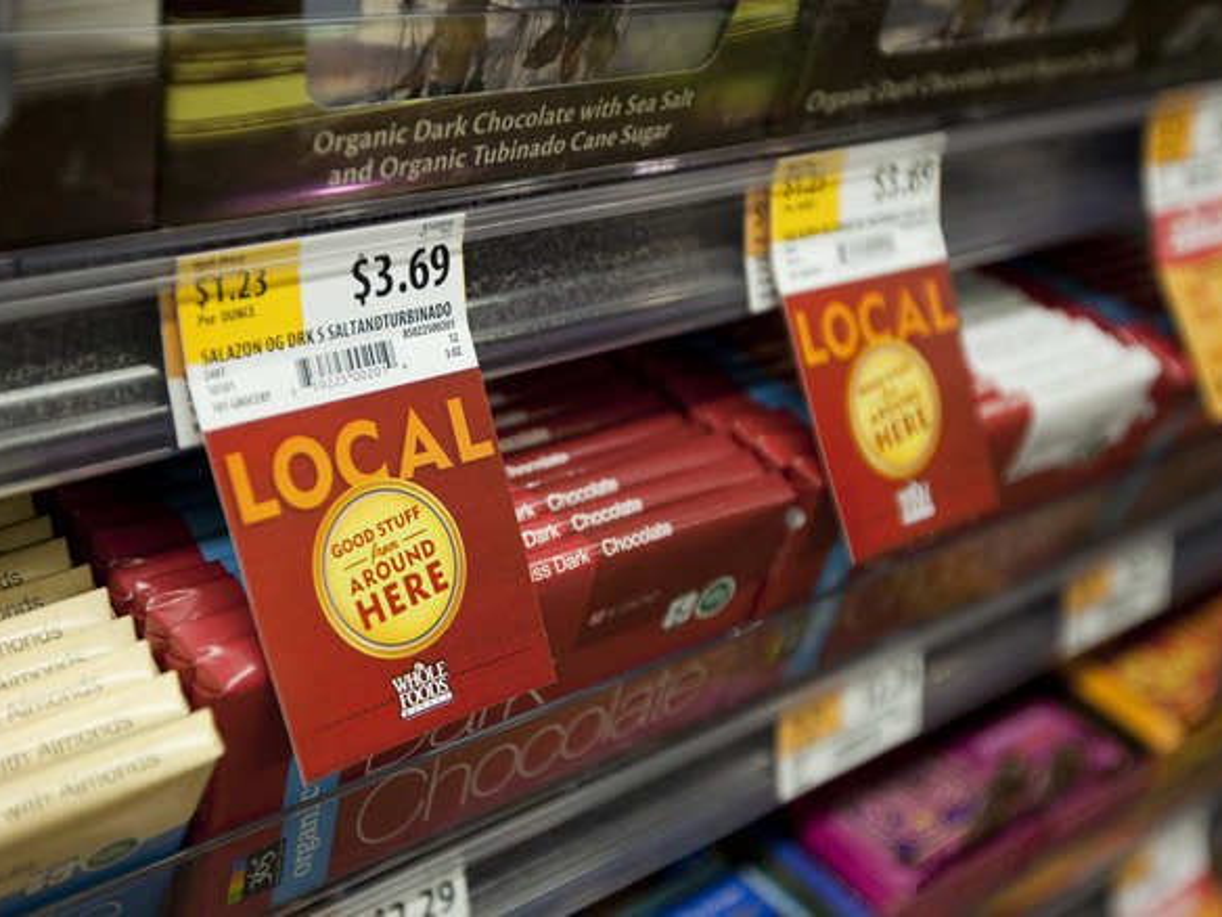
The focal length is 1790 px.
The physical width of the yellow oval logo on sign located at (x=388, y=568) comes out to 3.3 centimeters.
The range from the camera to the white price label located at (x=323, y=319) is 32.9 centimeters.
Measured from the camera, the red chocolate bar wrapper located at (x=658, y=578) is 38.1 centimeters away.
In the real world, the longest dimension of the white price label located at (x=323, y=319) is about 5.3 centimeters.
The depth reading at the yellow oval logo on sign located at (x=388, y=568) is 33.2 centimeters.
